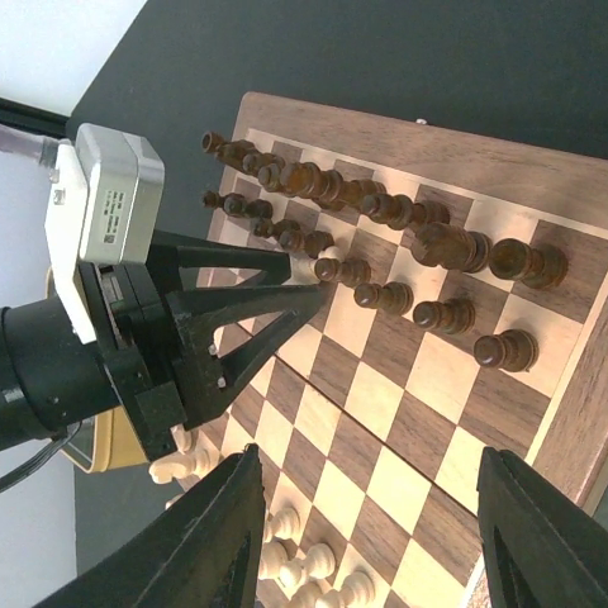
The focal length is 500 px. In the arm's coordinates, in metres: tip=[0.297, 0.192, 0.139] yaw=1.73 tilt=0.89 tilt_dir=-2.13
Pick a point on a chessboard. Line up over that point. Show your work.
Chessboard: pixel (370, 417)
Spot straight below the gripper: (577, 418)
Offset right in the image ≈ -0.098 m
Offset up in the image ≈ -0.009 m
Image right, in the arm's axes = (cos(yaw), sin(yaw)) = (cos(1.73), sin(1.73)) = (-0.159, 0.987)
Image up, in the arm's axes = (-sin(yaw), cos(yaw)) = (-0.987, -0.159)
Move = offset right × image right + offset up × image up = -0.098 × (-0.159, 0.987) + (-0.009) × (-0.987, -0.159) = (0.024, -0.095) m
Target = tip + move = (0.297, 0.192) + (0.024, -0.095) = (0.321, 0.097) m
Distance to move = √(0.024² + (-0.095)²) = 0.098 m
Lined up to begin with (within 0.02 m)? 0.098 ≥ 0.02, so no
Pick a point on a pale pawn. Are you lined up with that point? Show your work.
Pale pawn: pixel (317, 564)
Spot straight below the gripper: (577, 418)
Offset right in the image ≈ -0.128 m
Offset up in the image ≈ -0.084 m
Image right, in the arm's axes = (cos(yaw), sin(yaw)) = (cos(1.73), sin(1.73)) = (-0.159, 0.987)
Image up, in the arm's axes = (-sin(yaw), cos(yaw)) = (-0.987, -0.159)
Move = offset right × image right + offset up × image up = -0.128 × (-0.159, 0.987) + (-0.084) × (-0.987, -0.159) = (0.103, -0.113) m
Target = tip + move = (0.297, 0.192) + (0.103, -0.113) = (0.400, 0.079) m
Distance to move = √(0.103² + (-0.113)²) = 0.153 m
Lined up (within 0.02 m)? 0.153 ≥ 0.02, so no
